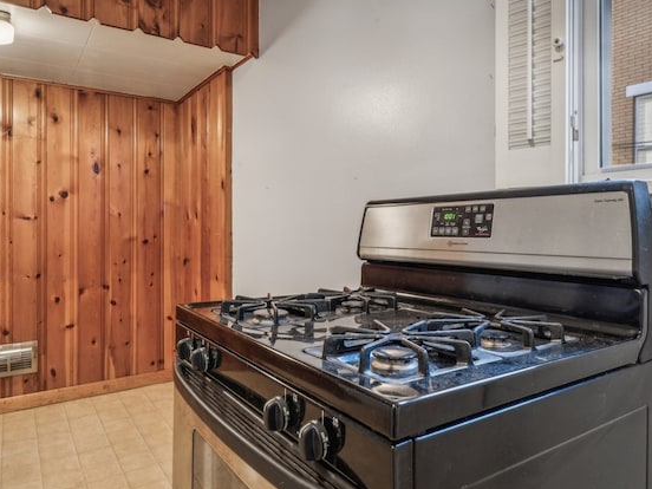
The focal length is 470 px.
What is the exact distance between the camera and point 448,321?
0.89 metres

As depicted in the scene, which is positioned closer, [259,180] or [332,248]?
[332,248]

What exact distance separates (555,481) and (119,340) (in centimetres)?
290

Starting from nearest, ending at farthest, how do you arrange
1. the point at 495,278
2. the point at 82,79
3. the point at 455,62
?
the point at 495,278
the point at 455,62
the point at 82,79

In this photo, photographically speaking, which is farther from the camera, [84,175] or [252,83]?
[84,175]

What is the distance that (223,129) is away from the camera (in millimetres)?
2466

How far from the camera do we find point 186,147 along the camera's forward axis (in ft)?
9.91

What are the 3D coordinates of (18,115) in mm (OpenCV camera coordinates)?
(-1795, -754, 2684)

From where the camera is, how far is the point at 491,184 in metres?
1.29

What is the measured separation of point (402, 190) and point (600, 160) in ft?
1.89

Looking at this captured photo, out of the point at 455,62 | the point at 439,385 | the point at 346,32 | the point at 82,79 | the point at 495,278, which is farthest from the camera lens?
the point at 82,79

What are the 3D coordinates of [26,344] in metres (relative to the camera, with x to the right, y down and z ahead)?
(-1.77, 0.59, 2.73)

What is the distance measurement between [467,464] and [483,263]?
590 mm

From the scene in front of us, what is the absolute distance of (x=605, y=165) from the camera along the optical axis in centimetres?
116

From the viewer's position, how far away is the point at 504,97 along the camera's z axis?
1255mm

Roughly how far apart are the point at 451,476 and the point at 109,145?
2986mm

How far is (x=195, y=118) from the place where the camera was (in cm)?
287

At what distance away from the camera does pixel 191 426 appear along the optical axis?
3.32 ft

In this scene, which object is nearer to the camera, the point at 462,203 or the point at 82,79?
the point at 462,203

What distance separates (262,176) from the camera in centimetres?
225

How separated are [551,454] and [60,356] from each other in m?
2.94

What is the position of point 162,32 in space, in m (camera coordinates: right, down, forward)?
(-0.74, -0.96, 2.09)

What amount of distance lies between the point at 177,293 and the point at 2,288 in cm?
99
